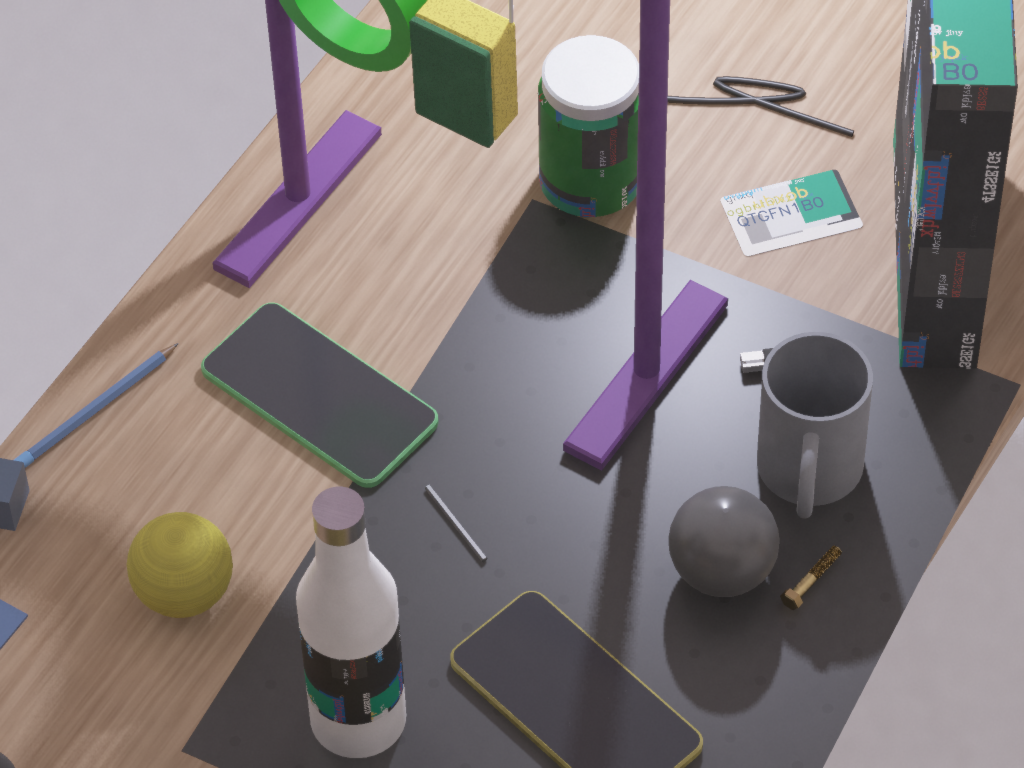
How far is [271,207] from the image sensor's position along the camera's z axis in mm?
2516

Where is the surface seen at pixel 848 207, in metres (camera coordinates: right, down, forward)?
(0.231, -0.121, 2.522)

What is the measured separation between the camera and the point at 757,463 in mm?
2394

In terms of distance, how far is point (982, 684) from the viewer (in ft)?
11.034

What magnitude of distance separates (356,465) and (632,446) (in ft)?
0.595

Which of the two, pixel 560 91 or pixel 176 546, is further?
pixel 560 91

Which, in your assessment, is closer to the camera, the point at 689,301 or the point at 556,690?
the point at 556,690

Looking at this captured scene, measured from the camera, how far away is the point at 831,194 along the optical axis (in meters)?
2.529

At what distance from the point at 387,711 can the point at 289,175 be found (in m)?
0.432

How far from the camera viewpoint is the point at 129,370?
245.1 centimetres

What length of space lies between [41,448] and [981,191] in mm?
633

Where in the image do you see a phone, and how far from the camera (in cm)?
[571,691], 228.8 cm

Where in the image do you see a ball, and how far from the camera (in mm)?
[179,564], 2286 mm

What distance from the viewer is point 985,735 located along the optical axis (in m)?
3.331

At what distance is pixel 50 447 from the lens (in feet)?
7.905

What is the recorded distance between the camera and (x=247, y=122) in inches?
148.56

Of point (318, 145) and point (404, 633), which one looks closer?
point (404, 633)

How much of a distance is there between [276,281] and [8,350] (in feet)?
3.814

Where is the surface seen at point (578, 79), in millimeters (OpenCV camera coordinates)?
(44, -202, 2440)
